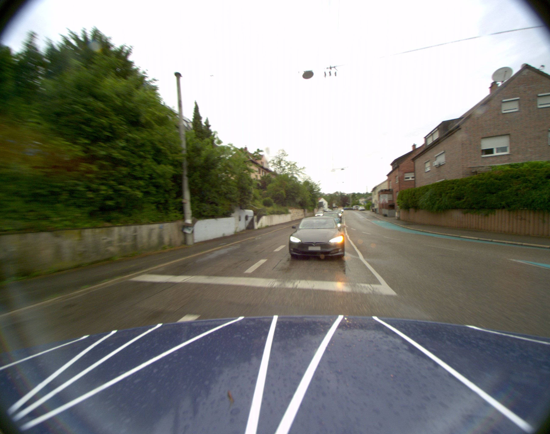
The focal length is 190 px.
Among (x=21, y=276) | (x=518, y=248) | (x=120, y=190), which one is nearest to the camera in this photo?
(x=21, y=276)

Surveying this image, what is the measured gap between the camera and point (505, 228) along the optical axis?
12805 mm

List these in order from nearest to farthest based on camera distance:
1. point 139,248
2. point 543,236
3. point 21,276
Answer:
point 21,276 → point 139,248 → point 543,236

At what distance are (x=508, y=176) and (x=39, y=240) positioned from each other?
22740 mm

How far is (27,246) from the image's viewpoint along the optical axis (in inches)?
205

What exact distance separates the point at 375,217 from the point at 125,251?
39.0 meters

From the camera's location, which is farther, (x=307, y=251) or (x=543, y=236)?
(x=543, y=236)

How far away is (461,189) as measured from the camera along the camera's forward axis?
585 inches

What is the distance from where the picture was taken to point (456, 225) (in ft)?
51.8

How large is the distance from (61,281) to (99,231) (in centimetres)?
198

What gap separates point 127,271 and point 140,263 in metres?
1.15

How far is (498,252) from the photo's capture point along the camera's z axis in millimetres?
8752

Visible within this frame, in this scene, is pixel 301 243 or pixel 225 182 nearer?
pixel 301 243

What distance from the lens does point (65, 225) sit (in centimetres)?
624

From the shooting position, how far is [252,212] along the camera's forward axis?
2243cm

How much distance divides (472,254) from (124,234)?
14251mm

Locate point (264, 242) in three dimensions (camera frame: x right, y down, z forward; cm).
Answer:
(-71, 149, 1213)

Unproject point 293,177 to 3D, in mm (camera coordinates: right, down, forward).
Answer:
(3343, -8214, 37862)

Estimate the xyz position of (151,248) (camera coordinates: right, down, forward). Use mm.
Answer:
(-5715, 1329, 8835)

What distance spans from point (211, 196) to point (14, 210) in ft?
26.9

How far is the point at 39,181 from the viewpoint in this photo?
5.60 meters

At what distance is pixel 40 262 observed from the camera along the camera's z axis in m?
5.43

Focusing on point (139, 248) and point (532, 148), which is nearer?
point (139, 248)
